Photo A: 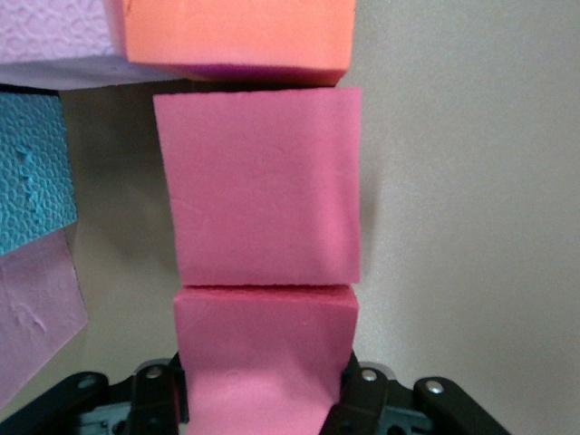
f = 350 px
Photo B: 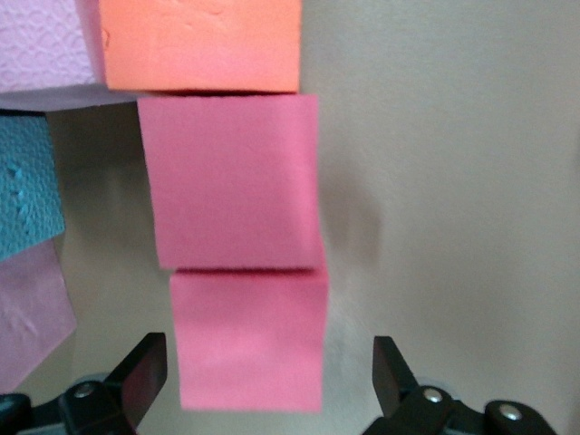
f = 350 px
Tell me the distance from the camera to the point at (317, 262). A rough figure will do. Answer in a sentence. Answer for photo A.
Relative to the camera, the point at (317, 262) sits at a depth of 108 mm.
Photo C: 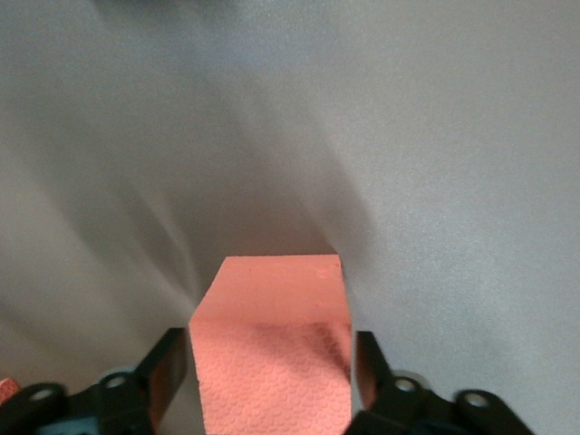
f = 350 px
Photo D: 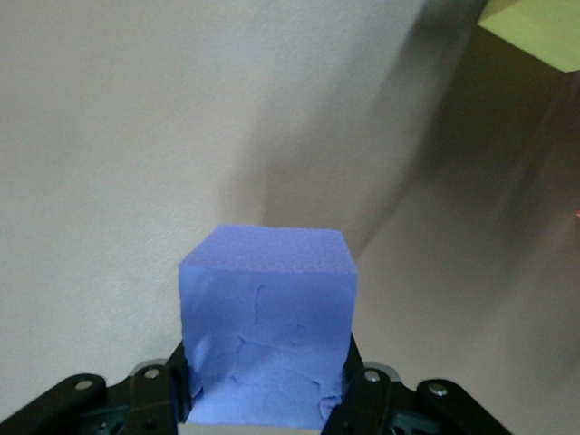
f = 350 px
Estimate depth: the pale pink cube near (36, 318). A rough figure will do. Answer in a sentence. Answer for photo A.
The camera sees the pale pink cube near (36, 318) at a depth of 158 mm.
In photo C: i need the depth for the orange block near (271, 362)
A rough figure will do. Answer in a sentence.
The depth of the orange block near (271, 362) is 128 mm.
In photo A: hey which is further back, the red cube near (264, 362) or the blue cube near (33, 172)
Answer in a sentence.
Looking at the red cube near (264, 362) and the blue cube near (33, 172), the one further back is the blue cube.
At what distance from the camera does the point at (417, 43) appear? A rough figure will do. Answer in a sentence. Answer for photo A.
From the lens, the point at (417, 43) is about 142 mm away.
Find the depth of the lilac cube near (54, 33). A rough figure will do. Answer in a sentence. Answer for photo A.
The lilac cube near (54, 33) appears at a camera distance of 92 mm.
